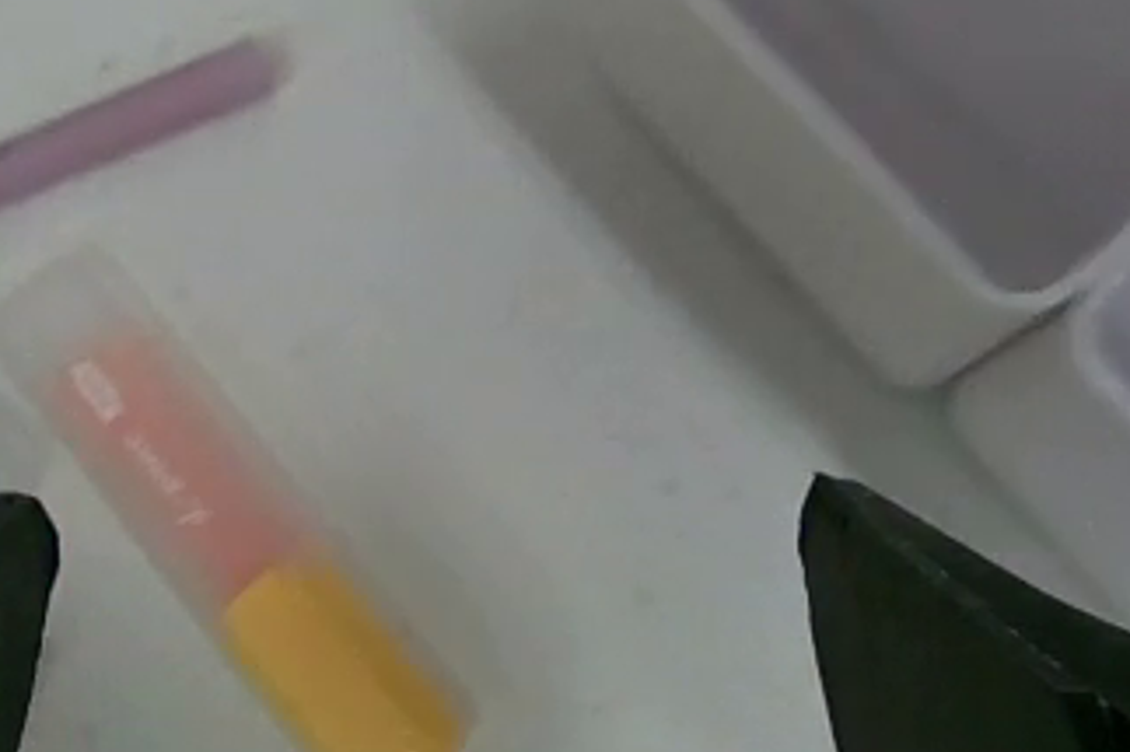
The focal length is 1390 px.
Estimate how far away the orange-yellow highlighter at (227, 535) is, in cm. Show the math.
Physical size ≈ 2.6 cm
Edges: (172, 578), (288, 488)
Size in pixels = √((288 − 172)² + (578 − 488)²) = 147 px
Depth = focal length × physical size ÷ size in pixels = 1390 × 2.6 ÷ 147 = 24.6 cm
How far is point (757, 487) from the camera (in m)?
0.250
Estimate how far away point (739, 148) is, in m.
0.226
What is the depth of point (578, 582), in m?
0.250
